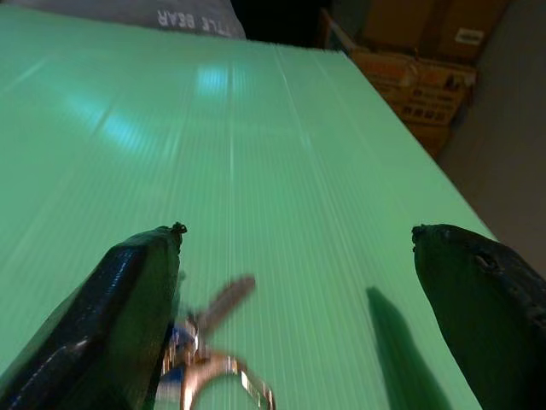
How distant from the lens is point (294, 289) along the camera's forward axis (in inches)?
4.96

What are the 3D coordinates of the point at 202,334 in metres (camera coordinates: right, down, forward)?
(-0.022, 0.041, 0.105)

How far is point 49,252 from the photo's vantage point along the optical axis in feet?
0.391

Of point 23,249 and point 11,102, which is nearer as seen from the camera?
point 23,249

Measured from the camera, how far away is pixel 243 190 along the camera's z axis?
167 mm

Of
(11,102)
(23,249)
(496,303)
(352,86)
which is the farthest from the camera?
(352,86)

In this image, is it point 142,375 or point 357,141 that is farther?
point 357,141

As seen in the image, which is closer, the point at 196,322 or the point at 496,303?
the point at 496,303

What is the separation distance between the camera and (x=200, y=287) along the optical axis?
0.119 metres

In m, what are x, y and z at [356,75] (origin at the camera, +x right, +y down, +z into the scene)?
(0.085, -0.127, 0.349)

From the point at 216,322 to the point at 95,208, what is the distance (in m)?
0.072

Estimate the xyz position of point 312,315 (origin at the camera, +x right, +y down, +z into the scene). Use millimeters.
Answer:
(14, 40, 119)

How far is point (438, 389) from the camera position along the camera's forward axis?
0.105m

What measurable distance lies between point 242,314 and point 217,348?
0.014 metres

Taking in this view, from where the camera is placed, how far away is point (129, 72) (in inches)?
10.22

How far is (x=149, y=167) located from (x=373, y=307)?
0.392 feet

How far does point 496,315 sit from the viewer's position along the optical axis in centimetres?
6.6

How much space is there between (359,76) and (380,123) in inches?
4.23

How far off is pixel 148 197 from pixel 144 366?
9.0 centimetres

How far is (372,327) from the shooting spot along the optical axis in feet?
0.389

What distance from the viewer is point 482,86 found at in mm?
798

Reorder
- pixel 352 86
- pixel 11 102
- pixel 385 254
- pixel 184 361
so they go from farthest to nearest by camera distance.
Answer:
1. pixel 352 86
2. pixel 11 102
3. pixel 385 254
4. pixel 184 361

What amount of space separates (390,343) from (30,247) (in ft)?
0.421
